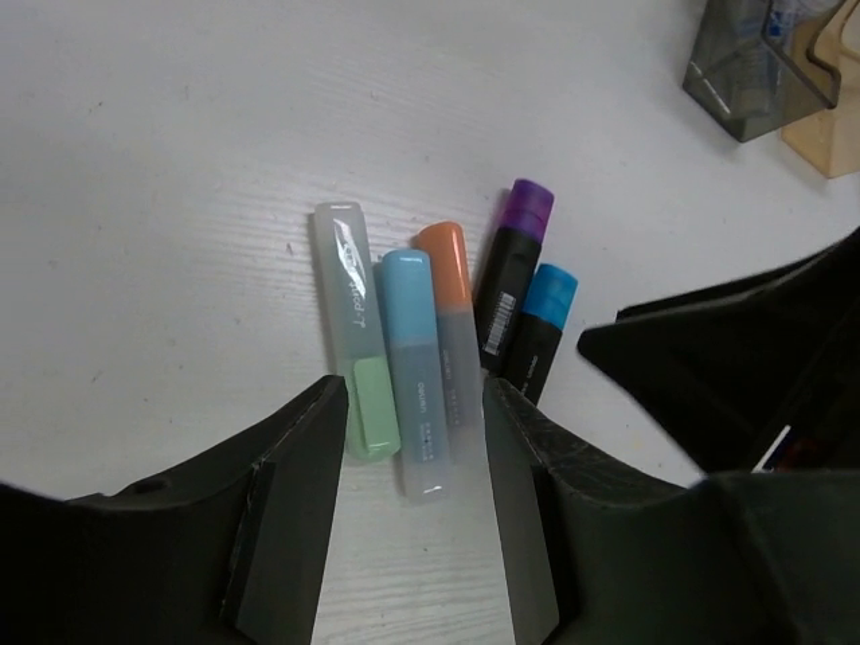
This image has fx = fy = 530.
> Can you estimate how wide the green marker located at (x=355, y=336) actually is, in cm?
The green marker located at (x=355, y=336): about 2.3 cm.
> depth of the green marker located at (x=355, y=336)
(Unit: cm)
Around 23.6 cm.
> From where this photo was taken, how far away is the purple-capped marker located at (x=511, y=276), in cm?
The camera is 27.6 cm from the purple-capped marker located at (x=511, y=276).
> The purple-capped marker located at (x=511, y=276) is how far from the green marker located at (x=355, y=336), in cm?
Around 9.1 cm, point to point.
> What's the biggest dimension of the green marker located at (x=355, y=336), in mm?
About 119 mm, I think.
